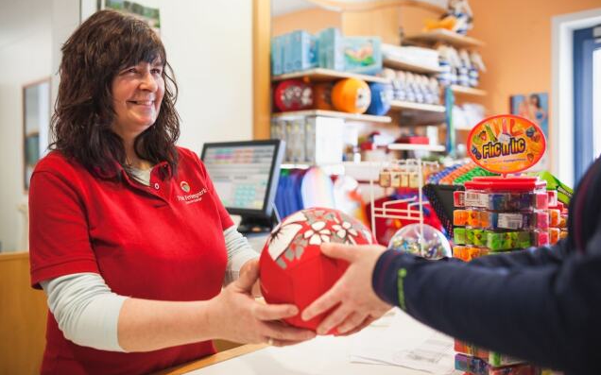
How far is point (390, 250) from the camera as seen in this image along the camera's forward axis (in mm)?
895

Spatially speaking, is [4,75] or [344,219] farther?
[4,75]

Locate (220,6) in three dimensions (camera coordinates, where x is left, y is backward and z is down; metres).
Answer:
(0.55, -3.62, -1.24)

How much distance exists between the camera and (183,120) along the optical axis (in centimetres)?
343

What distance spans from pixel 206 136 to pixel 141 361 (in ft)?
7.72

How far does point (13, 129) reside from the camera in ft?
18.4

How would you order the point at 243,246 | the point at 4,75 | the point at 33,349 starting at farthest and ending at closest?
the point at 4,75 > the point at 33,349 > the point at 243,246

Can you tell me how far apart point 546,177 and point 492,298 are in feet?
3.35

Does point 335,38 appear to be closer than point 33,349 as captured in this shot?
No

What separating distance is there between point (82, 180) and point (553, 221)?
119 centimetres

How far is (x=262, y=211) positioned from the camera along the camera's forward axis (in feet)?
8.72

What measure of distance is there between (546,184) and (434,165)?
1.06 m

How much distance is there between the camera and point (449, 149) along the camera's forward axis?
512 centimetres

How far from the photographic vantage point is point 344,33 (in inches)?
189

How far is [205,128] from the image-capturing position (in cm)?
356

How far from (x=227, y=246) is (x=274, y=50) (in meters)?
2.57

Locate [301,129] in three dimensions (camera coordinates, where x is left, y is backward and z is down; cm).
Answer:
(-1, -377, -41)

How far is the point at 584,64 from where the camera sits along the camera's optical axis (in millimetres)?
5143

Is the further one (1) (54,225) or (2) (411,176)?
(2) (411,176)

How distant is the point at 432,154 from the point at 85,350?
4.31 meters

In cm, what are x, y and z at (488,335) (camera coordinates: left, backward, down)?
(-25, -71, 20)

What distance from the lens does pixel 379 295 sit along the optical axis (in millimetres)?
873

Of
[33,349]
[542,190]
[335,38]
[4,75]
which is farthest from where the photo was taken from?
[4,75]
